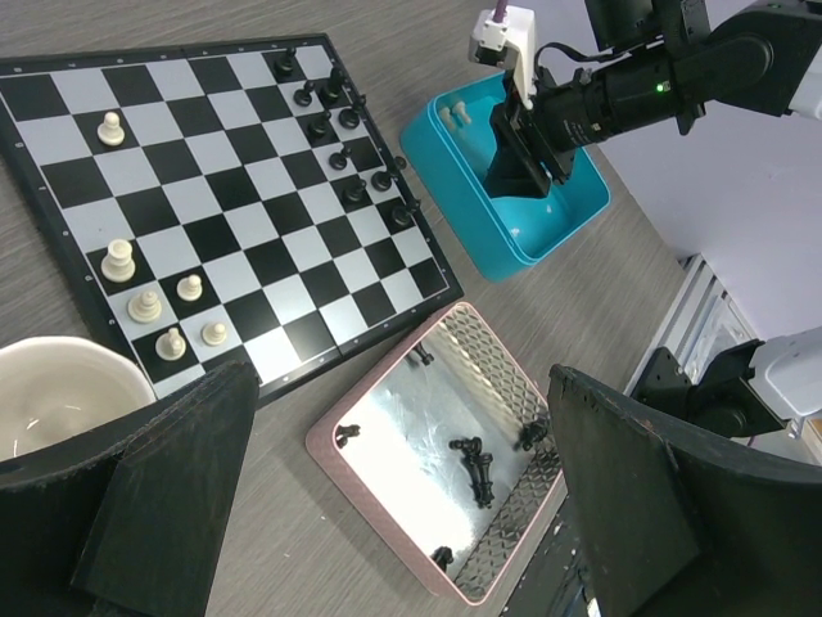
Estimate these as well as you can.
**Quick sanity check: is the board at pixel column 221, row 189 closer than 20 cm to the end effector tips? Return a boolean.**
false

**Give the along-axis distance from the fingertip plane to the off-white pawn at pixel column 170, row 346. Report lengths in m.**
About 0.107 m along the axis.

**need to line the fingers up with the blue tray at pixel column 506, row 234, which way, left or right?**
Looks like right.

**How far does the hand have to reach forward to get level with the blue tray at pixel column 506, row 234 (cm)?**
27.3 cm in the pointing direction.

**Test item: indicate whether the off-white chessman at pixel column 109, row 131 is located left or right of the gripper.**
left

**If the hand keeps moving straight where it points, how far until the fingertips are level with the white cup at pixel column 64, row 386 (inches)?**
Roughly 1.9 in ahead of the tips.

